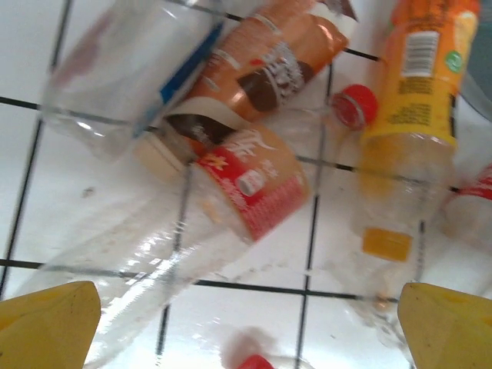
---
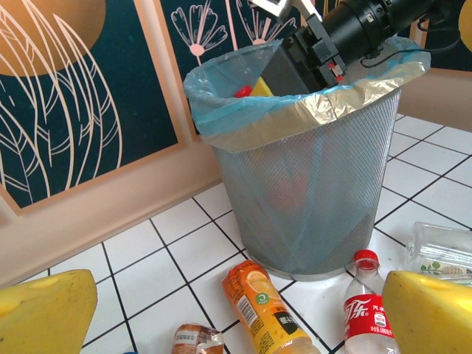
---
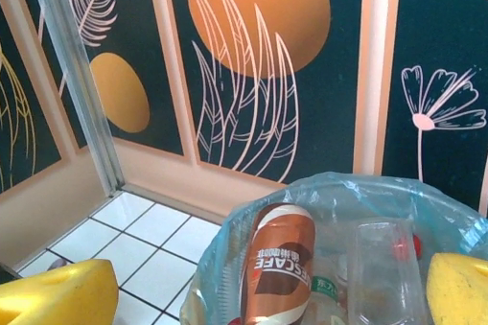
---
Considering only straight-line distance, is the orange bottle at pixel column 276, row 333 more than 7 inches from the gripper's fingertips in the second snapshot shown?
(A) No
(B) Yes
B
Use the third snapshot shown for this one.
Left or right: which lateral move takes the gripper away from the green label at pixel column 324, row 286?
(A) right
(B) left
B
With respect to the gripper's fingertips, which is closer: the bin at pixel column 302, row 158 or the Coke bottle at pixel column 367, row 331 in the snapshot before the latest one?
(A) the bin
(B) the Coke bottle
A
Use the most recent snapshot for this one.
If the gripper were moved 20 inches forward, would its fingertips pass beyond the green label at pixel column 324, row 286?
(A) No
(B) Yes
B
